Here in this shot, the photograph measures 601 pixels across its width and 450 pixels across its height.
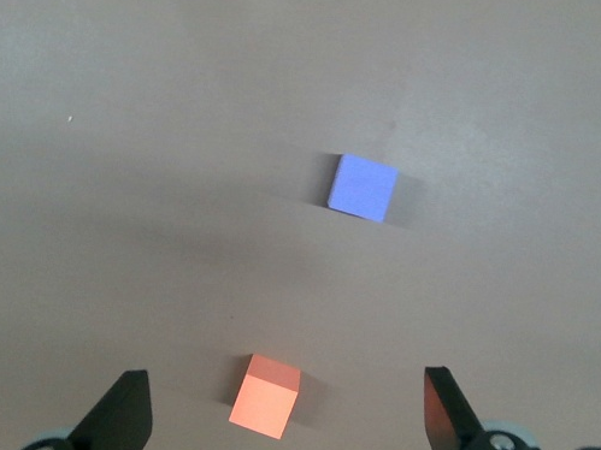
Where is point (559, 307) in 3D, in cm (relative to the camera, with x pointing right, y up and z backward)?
(31.7, -10.1, -55.9)

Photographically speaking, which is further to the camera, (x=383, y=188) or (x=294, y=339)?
(x=294, y=339)

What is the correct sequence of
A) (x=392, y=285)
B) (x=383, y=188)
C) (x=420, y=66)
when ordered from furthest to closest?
(x=392, y=285), (x=420, y=66), (x=383, y=188)

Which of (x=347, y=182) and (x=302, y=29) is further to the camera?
(x=302, y=29)

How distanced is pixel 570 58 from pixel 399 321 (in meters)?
0.370

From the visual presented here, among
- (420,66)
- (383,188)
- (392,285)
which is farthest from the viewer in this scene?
(392,285)

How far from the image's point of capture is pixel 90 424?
0.120 metres

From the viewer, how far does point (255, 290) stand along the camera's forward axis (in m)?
0.572

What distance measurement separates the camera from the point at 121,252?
22.50 inches

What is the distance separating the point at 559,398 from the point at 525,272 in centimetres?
16.9

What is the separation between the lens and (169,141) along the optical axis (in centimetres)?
55.1

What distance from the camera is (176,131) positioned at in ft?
1.801

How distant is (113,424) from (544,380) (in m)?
0.586

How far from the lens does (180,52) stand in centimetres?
53.7

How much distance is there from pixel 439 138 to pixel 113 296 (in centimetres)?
43.5

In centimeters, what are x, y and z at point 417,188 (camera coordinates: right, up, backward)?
(13.9, 4.4, -54.7)

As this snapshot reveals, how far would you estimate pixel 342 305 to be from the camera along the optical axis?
22.44 inches

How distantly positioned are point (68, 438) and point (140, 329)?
49.4 centimetres

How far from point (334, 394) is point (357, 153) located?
0.981 ft

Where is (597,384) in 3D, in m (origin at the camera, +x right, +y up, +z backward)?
(0.371, -0.199, -0.569)

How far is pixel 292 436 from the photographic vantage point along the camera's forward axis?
596 mm

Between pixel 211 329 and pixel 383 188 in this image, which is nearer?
pixel 383 188

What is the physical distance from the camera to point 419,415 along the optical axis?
0.585m
